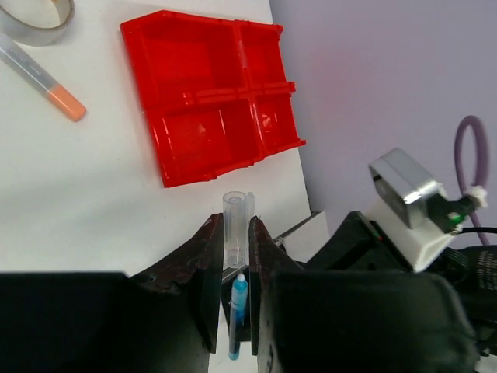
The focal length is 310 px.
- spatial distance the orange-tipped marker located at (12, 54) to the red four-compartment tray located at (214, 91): 9.9 inches
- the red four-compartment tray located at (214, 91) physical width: 9.4 inches
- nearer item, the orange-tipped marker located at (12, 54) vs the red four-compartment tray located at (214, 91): the orange-tipped marker
